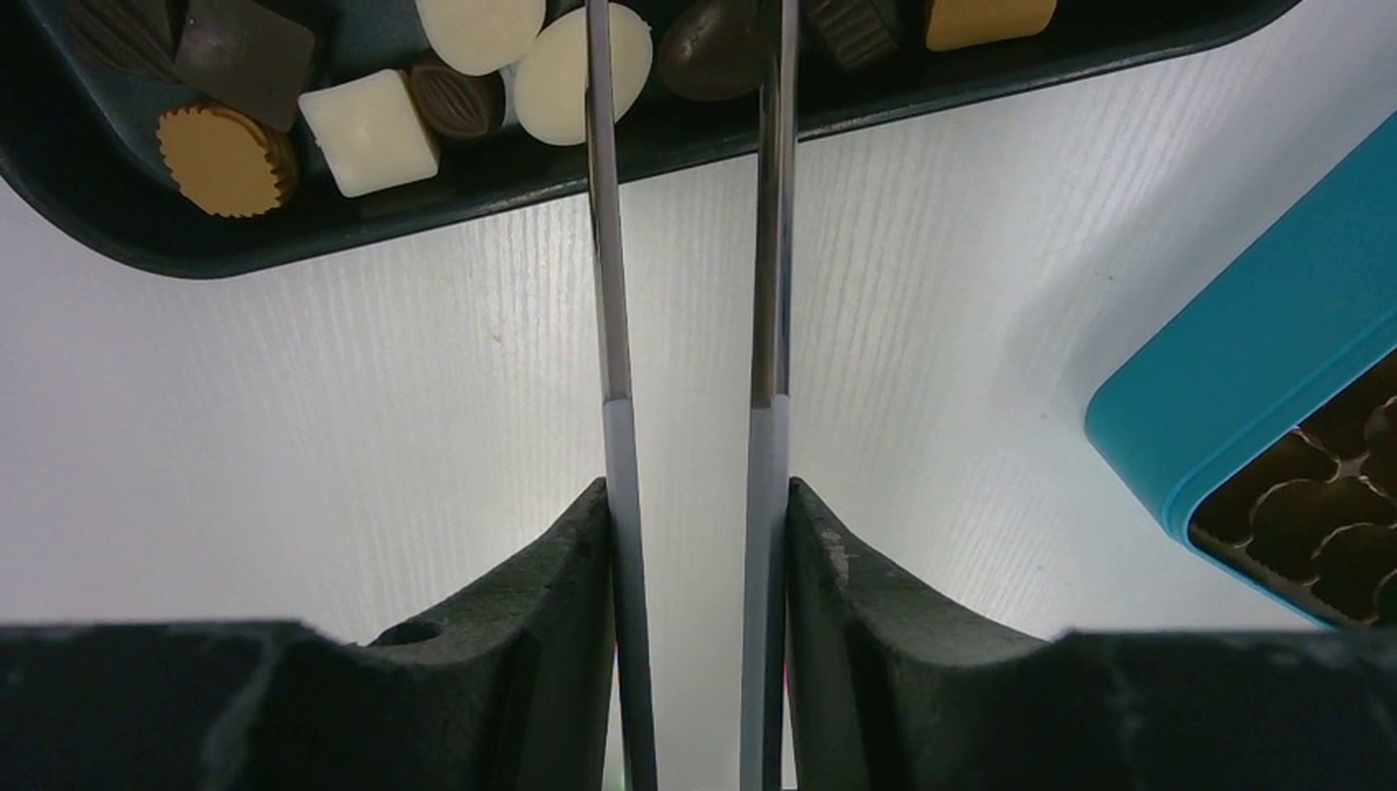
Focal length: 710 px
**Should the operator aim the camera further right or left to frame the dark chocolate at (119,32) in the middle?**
Left.

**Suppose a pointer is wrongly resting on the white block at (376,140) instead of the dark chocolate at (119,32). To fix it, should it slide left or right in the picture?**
Left.

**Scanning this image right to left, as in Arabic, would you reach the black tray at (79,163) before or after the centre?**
After.

